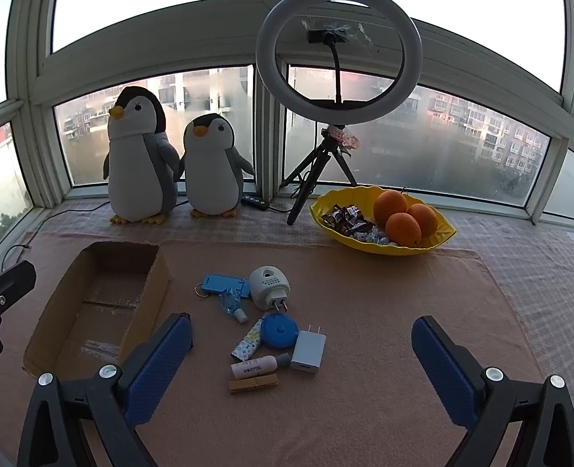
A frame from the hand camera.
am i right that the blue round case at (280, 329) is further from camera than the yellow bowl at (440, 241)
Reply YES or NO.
NO

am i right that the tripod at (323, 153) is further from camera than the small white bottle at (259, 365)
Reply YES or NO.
YES

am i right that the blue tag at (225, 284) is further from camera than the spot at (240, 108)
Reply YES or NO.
NO

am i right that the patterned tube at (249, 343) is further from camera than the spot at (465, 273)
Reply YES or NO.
NO

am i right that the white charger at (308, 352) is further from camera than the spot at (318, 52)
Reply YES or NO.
NO

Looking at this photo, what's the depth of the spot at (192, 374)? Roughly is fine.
11 inches

